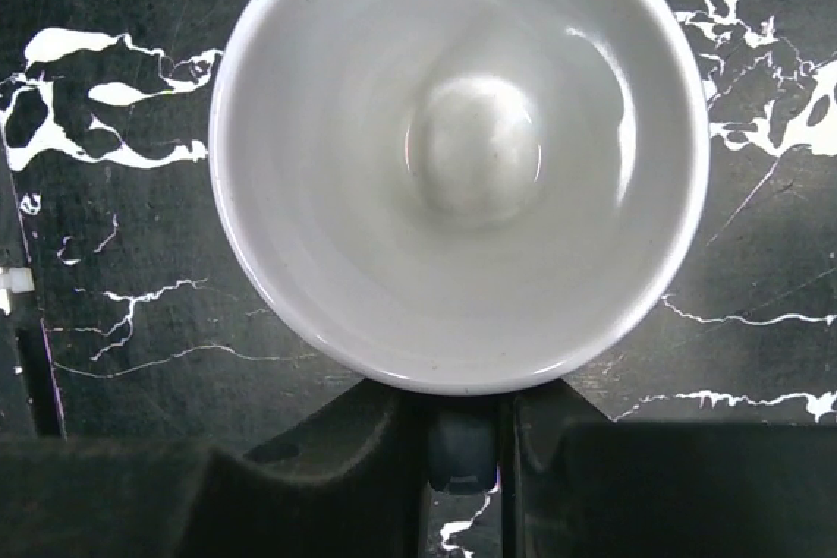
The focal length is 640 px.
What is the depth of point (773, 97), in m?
0.187
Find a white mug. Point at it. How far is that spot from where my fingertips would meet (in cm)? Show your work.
Where the fingertips would meet: at (467, 335), depth ≈ 14.9 cm
White mug: at (459, 110), depth ≈ 11.3 cm
Ahead = object depth − fingertip depth = 11.3 − 14.9 = -3.6 cm
Right of the fingertips ≈ 0.0 cm
Down from the fingertips ≈ -4.4 cm
Total distance = √(ahead² + right² + down²) = √((-3.6)² + 0.0² + (-4.4)²) = 5.7 cm
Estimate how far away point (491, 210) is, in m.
0.116
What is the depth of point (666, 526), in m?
0.031
